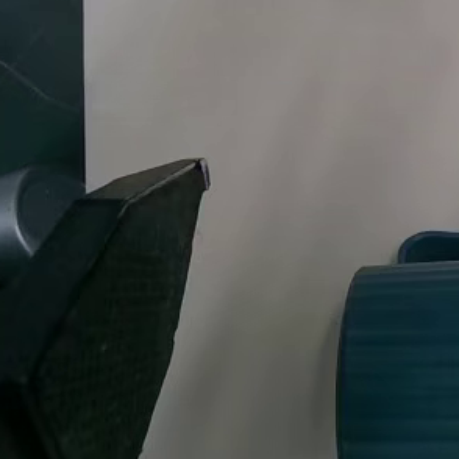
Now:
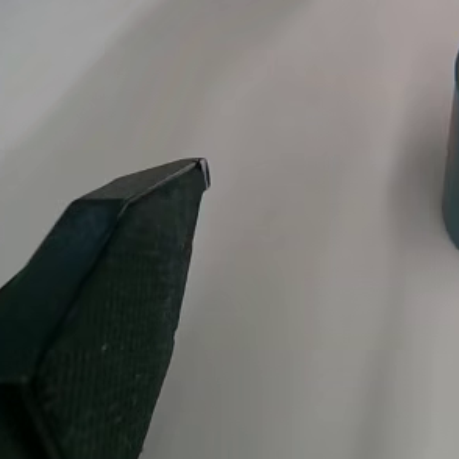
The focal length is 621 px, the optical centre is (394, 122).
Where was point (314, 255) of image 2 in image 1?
[419, 163]
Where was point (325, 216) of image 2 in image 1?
[431, 123]
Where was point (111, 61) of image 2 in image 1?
out of view
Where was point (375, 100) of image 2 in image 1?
out of view
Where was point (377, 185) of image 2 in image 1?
out of view
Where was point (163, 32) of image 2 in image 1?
out of view
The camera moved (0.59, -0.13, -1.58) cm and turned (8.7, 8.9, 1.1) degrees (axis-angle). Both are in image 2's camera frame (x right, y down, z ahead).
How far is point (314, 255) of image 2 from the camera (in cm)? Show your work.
Match in image 1: (419, 163)
Lens distortion: small
Without the rotation = (419, 163) rotated by (-8.7, -8.9, -1.1) degrees = (323, 261)
Shift in x = 323 − 314 = 9 px, too small to triangulate
Depth ≈ 27.5 cm
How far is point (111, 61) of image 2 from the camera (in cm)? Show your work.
Match in image 1: out of view, so can't triangulate
Depth ≈ 35.5 cm
